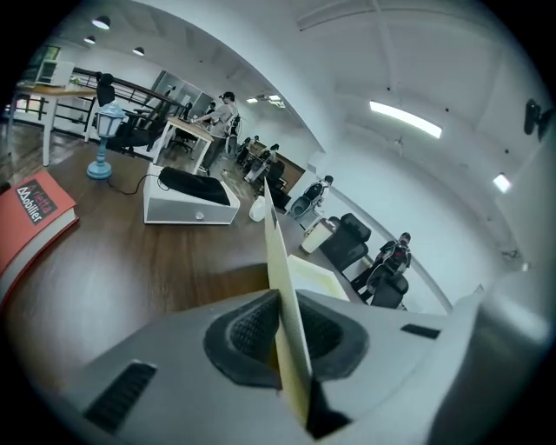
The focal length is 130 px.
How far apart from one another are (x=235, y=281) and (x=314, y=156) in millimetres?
3926

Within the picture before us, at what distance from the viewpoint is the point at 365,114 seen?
2.138m

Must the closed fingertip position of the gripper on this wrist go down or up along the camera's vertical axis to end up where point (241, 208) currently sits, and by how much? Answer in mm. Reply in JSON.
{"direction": "up", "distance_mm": 119}

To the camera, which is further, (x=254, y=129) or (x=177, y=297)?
(x=254, y=129)

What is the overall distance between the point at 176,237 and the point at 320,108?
3.486 meters

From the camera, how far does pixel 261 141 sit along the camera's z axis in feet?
15.393

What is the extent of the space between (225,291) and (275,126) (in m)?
5.661

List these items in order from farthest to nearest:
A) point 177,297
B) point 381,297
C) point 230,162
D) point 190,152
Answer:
point 230,162
point 190,152
point 381,297
point 177,297

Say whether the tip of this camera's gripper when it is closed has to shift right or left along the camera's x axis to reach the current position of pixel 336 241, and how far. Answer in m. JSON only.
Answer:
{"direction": "right", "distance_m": 0.561}

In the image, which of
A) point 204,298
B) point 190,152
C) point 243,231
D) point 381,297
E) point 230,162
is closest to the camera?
point 204,298

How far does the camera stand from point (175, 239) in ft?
0.785

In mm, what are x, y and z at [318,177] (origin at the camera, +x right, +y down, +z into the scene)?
(1068, -1236, 3396)

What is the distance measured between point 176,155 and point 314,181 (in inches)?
135.94

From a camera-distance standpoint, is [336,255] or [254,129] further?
[254,129]

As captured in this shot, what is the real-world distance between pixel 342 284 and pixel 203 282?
0.650m

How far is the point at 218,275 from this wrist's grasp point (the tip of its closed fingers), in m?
0.203

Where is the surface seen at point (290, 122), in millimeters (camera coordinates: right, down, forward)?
(418, -3749, 4155)

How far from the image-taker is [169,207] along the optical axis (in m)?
0.232

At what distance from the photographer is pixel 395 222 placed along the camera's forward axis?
6.968ft

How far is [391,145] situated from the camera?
2144 millimetres

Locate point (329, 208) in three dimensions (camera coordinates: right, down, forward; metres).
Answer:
(1.253, -0.366, 3.127)

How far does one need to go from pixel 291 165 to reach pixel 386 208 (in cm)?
300.1

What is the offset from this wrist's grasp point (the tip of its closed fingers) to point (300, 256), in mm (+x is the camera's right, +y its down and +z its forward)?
(83, 95, 447)

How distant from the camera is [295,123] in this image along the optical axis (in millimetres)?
4056

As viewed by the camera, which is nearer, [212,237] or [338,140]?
[212,237]

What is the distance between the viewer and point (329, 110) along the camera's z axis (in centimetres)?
241.5

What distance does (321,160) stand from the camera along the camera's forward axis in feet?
10.763
